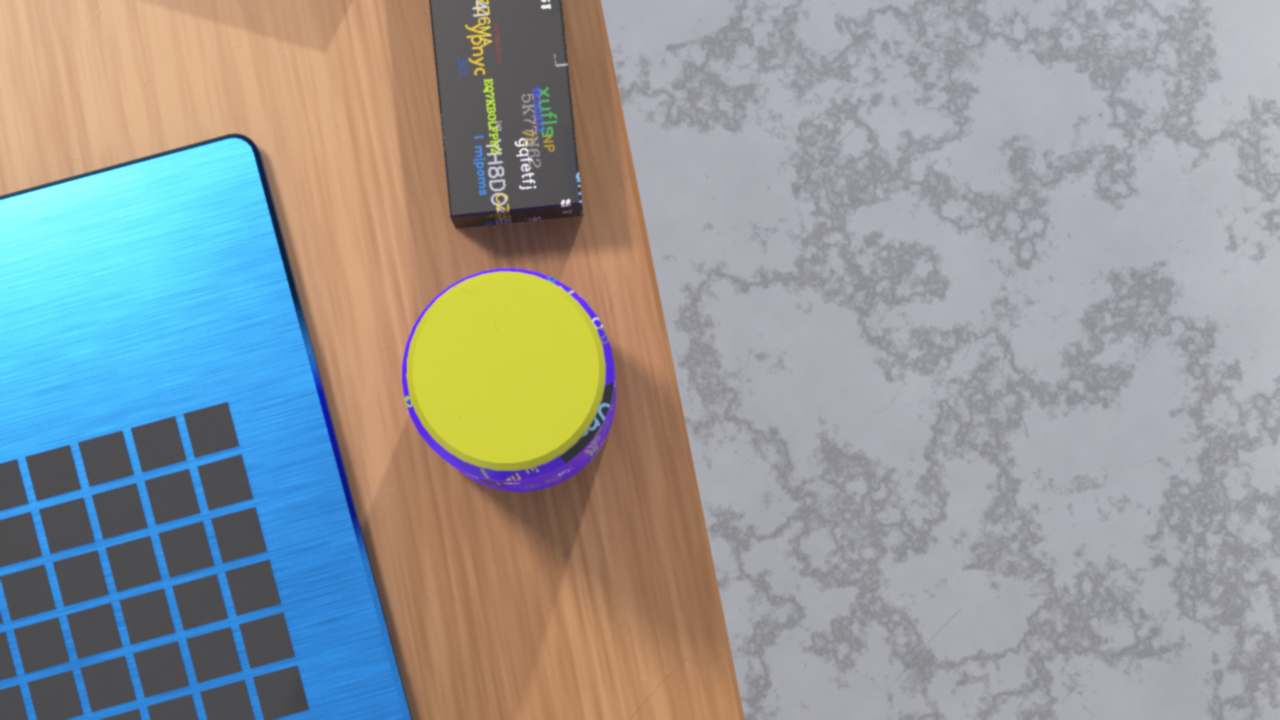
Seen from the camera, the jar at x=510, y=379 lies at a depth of 1.10 m.
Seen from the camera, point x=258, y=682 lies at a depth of 1.22 m.
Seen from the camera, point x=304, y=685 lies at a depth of 1.22 m.
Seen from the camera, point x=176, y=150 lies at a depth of 1.23 m.
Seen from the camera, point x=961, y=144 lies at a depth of 2.06 m.
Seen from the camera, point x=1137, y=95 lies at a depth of 2.07 m.
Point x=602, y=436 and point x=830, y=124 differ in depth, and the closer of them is point x=602, y=436.
